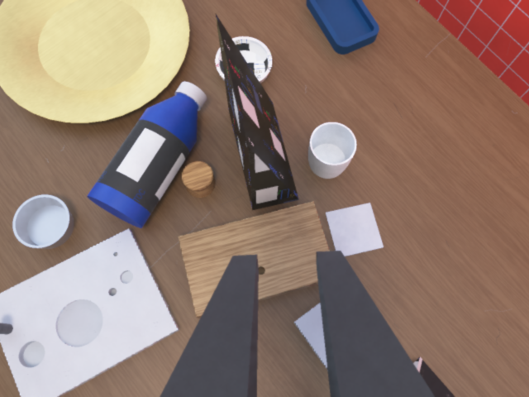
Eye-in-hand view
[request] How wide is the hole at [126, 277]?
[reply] Around 1.2 centimetres
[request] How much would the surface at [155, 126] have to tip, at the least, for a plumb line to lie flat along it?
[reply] Around 88°
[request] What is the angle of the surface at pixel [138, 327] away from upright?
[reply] Around 90°
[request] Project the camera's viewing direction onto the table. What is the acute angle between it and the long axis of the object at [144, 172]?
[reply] Around 27°
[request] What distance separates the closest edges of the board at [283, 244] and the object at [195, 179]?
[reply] Around 3.7 centimetres
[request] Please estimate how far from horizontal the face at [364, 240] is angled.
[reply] Around 0°
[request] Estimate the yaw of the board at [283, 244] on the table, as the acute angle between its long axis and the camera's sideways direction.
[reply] Around 15°
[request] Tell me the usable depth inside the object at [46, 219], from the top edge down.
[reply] Around 1.8 centimetres
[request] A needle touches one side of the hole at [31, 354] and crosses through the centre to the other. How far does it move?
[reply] Around 2.3 centimetres
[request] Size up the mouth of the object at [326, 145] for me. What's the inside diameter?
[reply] Around 4.2 centimetres
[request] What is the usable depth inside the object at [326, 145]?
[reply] Around 4.2 centimetres
